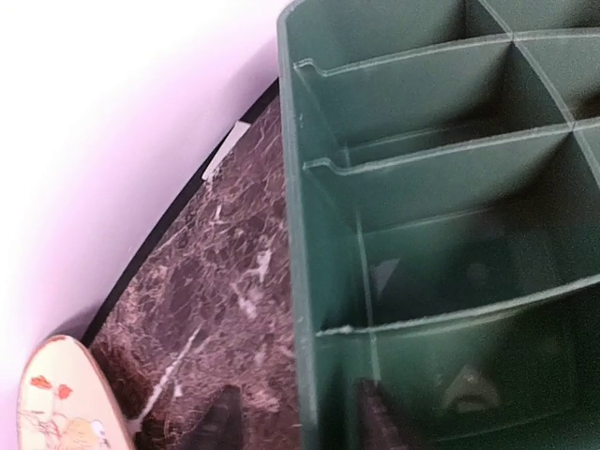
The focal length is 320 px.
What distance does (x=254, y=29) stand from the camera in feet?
0.76

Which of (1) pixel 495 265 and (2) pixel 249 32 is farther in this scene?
(2) pixel 249 32

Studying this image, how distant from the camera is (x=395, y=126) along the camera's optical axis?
166mm

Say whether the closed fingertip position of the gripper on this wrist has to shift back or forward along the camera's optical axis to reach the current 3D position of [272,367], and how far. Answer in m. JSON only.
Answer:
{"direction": "forward", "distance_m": 0.079}

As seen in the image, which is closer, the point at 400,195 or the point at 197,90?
the point at 400,195

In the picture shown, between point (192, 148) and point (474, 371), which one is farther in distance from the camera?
point (192, 148)

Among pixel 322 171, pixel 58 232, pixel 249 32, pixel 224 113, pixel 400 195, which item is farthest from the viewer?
pixel 224 113

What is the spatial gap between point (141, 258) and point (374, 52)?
0.24m

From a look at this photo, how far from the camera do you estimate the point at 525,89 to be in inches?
4.41

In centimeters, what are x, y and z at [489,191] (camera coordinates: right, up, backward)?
(9.3, 1.6, -13.2)

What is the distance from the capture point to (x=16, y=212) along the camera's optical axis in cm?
16.4

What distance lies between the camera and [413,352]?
0.14m

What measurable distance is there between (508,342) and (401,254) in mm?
71

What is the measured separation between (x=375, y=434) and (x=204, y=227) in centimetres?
18.9

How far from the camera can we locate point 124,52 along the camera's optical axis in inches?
6.73

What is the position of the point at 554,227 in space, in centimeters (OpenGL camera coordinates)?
(12.6, -0.1, -11.9)

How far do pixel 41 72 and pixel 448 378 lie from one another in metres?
0.28

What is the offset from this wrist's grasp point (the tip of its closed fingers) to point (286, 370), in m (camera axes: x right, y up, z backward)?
(-0.006, -0.027, -0.076)

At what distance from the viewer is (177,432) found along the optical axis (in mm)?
175

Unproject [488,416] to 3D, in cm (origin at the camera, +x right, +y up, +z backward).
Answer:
(9.3, -9.0, -11.4)

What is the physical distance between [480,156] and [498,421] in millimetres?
122

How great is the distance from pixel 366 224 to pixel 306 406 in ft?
0.33

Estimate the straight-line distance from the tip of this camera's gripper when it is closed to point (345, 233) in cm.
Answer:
7.3

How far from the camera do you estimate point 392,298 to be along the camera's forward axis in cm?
14.9

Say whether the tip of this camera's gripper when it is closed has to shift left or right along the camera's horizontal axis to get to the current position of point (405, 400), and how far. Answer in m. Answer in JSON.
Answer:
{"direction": "right", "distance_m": 0.051}

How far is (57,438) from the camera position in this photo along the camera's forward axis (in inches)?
7.69

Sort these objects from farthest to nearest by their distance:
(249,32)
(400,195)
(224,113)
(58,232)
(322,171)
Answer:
(224,113), (249,32), (58,232), (400,195), (322,171)
